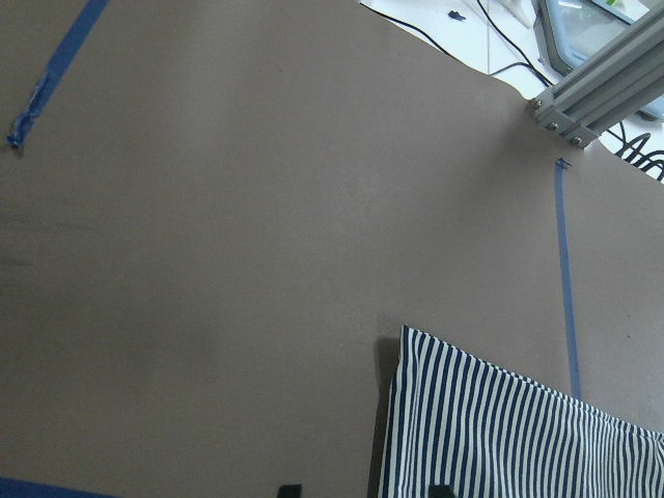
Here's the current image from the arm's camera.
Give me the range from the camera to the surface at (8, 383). 20.8 centimetres.
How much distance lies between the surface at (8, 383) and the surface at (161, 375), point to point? 6.3 centimetres.
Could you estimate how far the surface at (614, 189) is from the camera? 49.5 centimetres.
